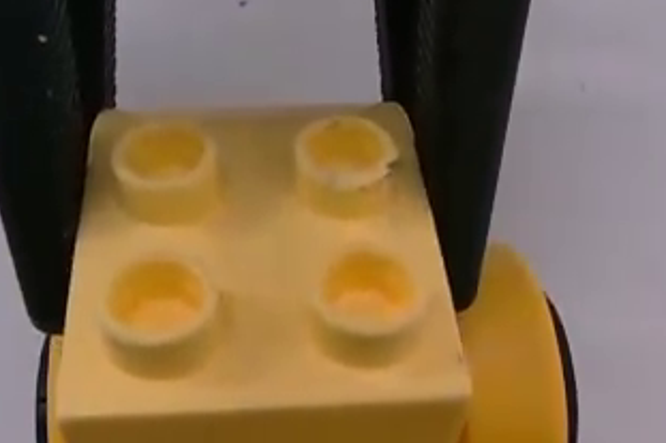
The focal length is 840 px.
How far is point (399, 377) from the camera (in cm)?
6.8
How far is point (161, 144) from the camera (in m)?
0.08
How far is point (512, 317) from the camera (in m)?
0.09
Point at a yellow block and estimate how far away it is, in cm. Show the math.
Position in the image: (262, 360)
Endpoints: (66, 322), (452, 310)
Span in the image = √((452 - 66)² + (322 - 310)²) = 386 px
True span ≈ 3.2 cm
Distance = focal length × true span / span in the image = 840 × 3.2 / 386 = 7.0 cm
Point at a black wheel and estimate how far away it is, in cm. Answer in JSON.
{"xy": [566, 356], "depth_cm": 9.9}
